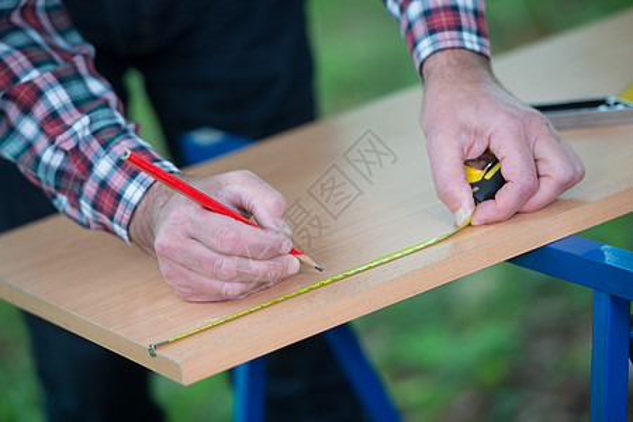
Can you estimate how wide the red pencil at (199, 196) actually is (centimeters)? around 0.9 centimeters
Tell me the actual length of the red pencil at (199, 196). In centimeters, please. around 17.6 centimeters
